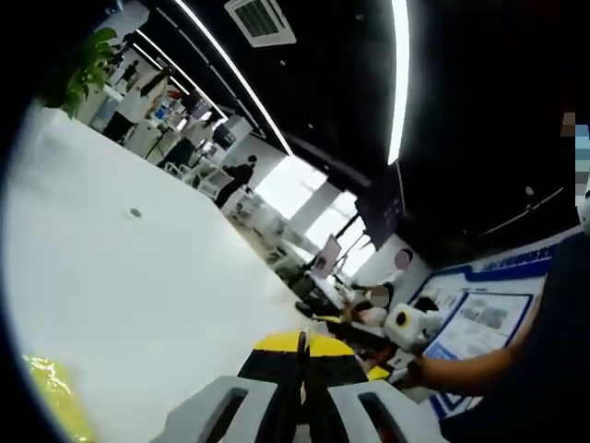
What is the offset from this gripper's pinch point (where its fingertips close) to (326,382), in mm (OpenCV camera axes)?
(11, 2, -67)

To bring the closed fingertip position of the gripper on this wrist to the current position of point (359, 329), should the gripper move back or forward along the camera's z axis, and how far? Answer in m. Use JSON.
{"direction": "forward", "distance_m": 0.174}

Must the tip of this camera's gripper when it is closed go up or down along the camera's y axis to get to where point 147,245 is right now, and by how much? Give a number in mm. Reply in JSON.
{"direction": "up", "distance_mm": 37}

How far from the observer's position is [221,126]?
9.297 ft

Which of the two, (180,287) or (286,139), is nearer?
(180,287)

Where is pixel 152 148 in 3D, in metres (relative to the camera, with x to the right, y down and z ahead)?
(-2.527, -1.512, 2.223)

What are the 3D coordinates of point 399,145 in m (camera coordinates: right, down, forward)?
(1.077, -1.064, 1.838)

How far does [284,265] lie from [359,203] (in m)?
1.560

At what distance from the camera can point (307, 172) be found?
193.82 inches

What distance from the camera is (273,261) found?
7.952ft

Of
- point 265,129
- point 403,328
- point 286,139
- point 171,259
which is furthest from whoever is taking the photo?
point 265,129

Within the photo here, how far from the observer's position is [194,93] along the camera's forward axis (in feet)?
6.814

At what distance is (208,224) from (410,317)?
79.6 centimetres

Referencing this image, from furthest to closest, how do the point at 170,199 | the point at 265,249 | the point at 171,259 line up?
1. the point at 265,249
2. the point at 170,199
3. the point at 171,259

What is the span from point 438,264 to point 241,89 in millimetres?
6193

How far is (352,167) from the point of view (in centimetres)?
380.0

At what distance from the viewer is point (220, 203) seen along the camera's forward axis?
3212mm

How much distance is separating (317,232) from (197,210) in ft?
12.413

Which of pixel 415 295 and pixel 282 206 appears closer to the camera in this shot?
pixel 415 295

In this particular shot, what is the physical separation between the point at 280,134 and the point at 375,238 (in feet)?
13.524

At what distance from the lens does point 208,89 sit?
12.900 ft

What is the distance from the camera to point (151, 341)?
185 mm

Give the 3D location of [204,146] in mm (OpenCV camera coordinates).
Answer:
(-1816, -1677, 2890)

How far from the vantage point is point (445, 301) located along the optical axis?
2.121 m

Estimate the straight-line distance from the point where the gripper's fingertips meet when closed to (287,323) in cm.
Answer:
51.5

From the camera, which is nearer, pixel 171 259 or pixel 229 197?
pixel 171 259

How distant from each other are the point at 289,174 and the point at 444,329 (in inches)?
188.52
